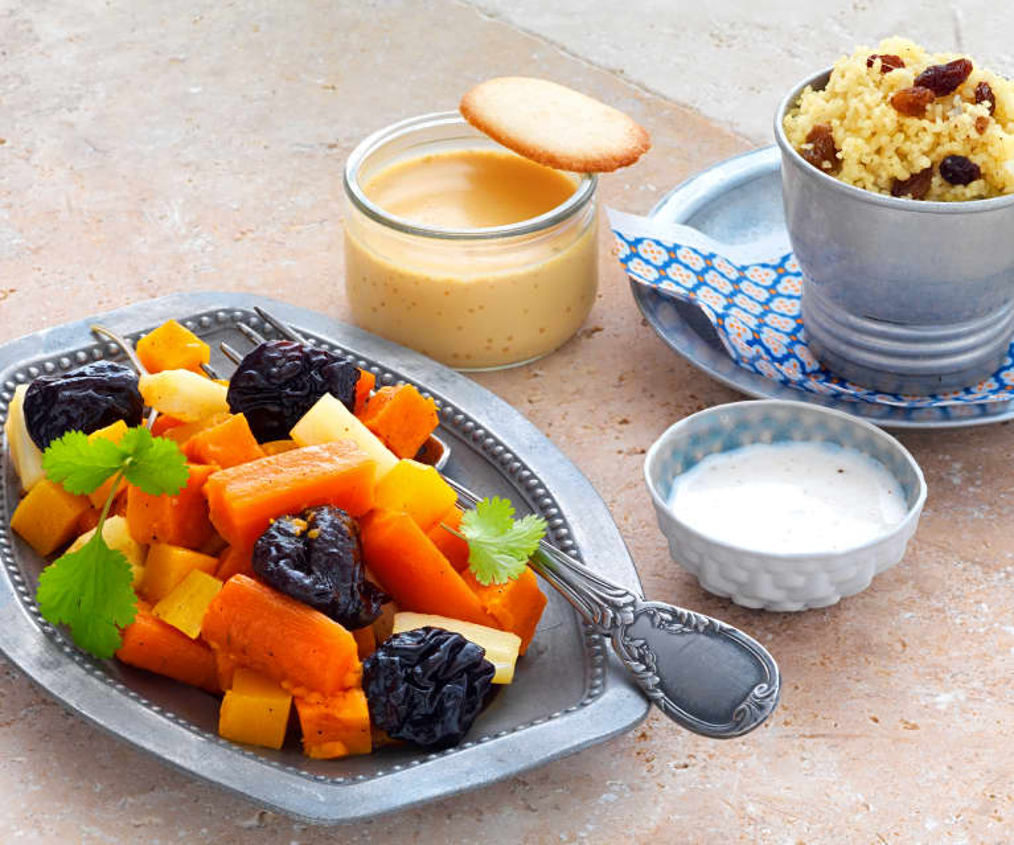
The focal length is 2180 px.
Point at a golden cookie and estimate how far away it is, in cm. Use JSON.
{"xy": [554, 124], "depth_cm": 72.4}
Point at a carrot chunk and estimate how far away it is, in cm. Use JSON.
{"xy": [288, 488], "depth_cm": 57.2}
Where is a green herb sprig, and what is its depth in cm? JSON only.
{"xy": [97, 565], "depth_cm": 57.4}
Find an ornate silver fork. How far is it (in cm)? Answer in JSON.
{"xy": [637, 626], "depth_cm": 57.4}
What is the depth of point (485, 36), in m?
0.967
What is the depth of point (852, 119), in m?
0.656
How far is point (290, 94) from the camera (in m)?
0.917
